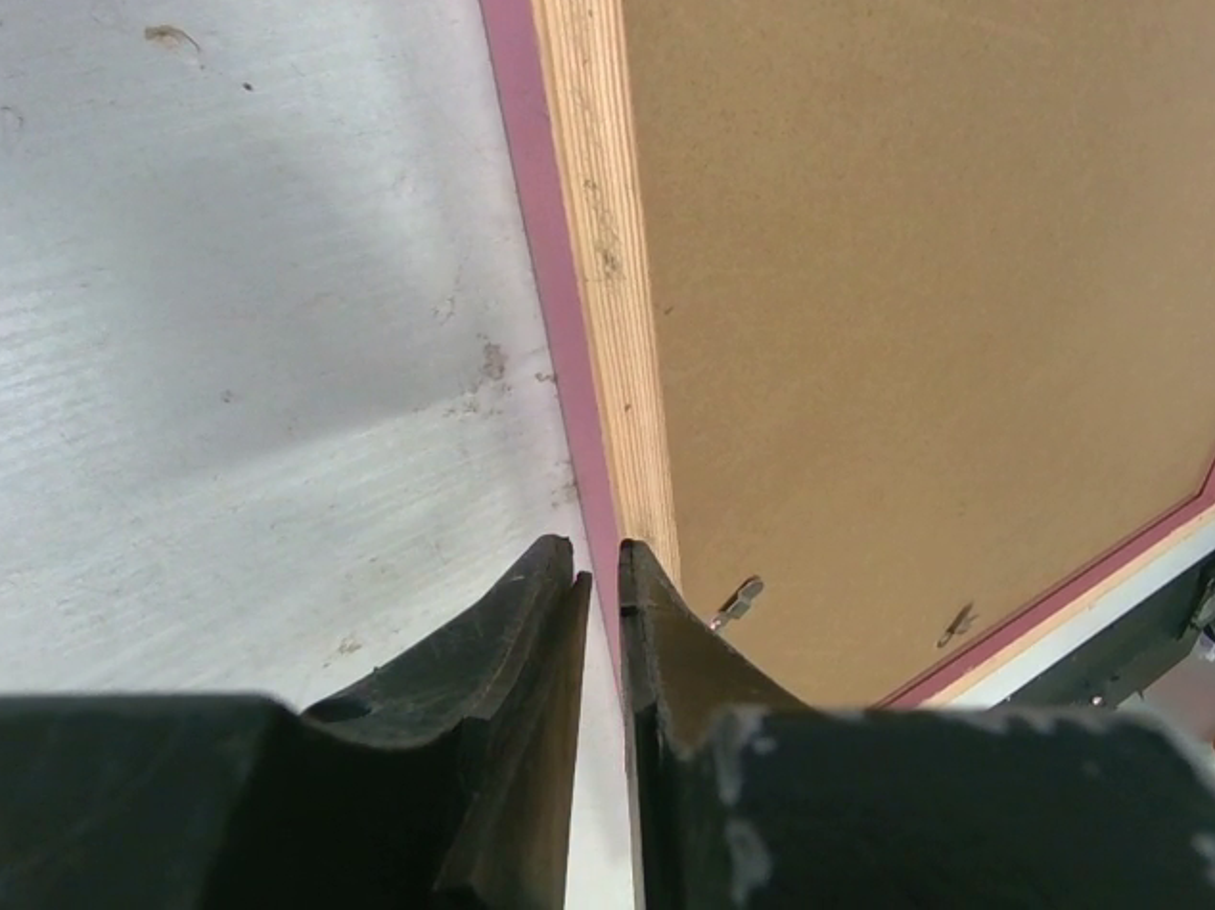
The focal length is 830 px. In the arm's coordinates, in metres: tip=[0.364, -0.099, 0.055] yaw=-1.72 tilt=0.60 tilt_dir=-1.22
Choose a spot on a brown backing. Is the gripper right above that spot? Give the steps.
Brown backing: pixel (985, 190)
Going straight down, the gripper lands at: (495, 433)
Gap right in the picture: about 0.133 m
Gap up in the picture: about 0.035 m
Picture right, in the arm's axes = (cos(yaw), sin(yaw)) = (cos(-1.72), sin(-1.72)) = (-0.149, -0.989)
Picture up, in the arm's axes = (-sin(yaw), cos(yaw)) = (0.989, -0.149)
Move = gap right * picture right + gap up * picture up = 0.133 * (-0.149, -0.989) + 0.035 * (0.989, -0.149) = (0.015, -0.137) m
Target = tip + move = (0.364, -0.099) + (0.015, -0.137) = (0.379, -0.236) m
Distance to move = sqrt(0.015^2 + (-0.137)^2) = 0.138 m
Lined up (within 0.02 m)? 0.138 >= 0.02, so no
